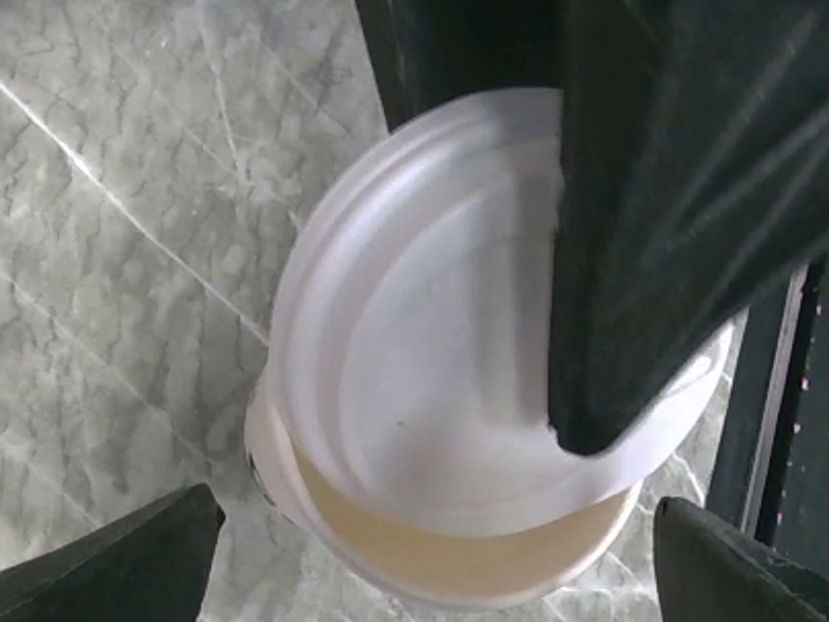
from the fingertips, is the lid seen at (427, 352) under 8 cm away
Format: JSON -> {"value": true}
